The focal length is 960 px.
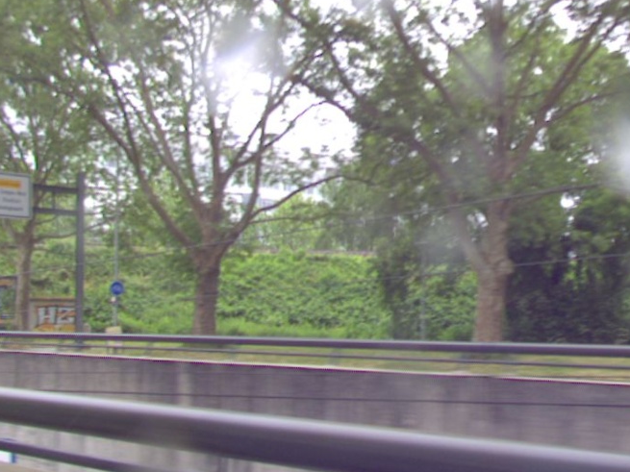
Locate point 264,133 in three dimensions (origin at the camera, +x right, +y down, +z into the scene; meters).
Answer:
(-1.81, -3.76, 37.06)

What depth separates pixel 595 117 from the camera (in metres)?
47.9

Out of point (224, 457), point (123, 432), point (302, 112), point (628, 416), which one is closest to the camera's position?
point (628, 416)

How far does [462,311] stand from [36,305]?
26.9 metres

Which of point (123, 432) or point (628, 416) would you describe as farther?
point (123, 432)

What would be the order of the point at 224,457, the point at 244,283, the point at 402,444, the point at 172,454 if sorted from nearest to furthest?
the point at 402,444 < the point at 224,457 < the point at 172,454 < the point at 244,283

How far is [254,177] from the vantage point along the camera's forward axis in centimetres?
4567

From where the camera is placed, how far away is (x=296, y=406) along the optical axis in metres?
14.2

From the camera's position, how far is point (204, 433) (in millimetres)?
15791

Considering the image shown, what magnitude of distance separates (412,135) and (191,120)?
55.7 ft

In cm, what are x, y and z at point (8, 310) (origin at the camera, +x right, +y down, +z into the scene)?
(-1541, 378, 5035)

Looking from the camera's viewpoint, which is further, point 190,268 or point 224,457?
point 190,268

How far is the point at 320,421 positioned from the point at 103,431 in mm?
5804

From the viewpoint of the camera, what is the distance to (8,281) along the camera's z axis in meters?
56.1

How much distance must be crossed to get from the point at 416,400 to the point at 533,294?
31.4 meters

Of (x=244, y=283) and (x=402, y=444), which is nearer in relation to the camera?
(x=402, y=444)

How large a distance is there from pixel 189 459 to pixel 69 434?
3.86 m

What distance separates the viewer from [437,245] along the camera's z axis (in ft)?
163

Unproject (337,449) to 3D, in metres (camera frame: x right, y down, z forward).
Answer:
(0.32, 2.95, 13.55)

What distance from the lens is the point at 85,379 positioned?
60.8ft

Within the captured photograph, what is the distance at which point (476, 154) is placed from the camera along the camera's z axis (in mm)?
29628

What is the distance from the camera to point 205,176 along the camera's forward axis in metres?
44.6

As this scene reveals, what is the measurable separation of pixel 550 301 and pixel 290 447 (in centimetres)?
3104
